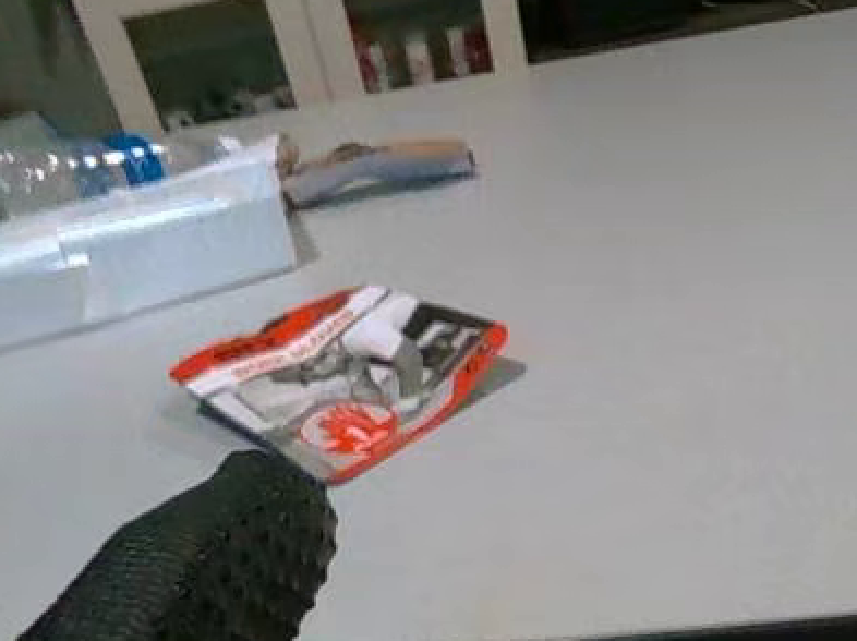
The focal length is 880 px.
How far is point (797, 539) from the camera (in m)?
0.183
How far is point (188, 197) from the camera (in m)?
0.386
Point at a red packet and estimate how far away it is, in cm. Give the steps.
Pixel: (339, 378)
Edges: (238, 431), (489, 319)
Size in the image = √((489 − 238)² + (431 − 319)²) = 275 px
Physical size ≈ 7.8 cm
Depth = focal length × physical size ÷ size in the image = 880 × 7.8 ÷ 275 = 25.0 cm
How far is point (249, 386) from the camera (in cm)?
26.0
